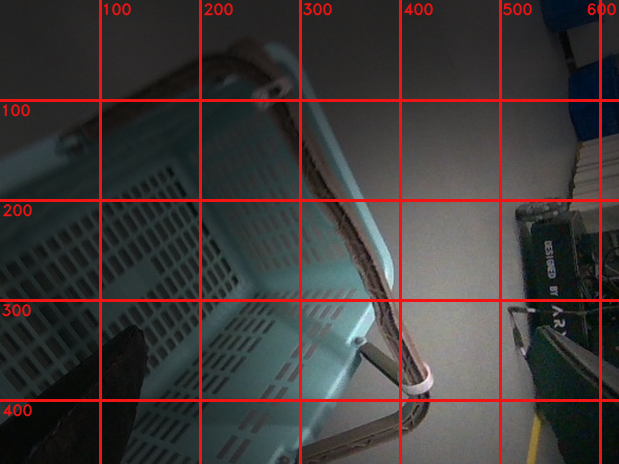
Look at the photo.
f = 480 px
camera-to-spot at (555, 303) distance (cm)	140.9
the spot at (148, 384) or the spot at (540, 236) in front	spot at (148, 384)
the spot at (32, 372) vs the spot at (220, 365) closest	spot at (32, 372)
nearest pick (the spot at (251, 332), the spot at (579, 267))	spot at (251, 332)
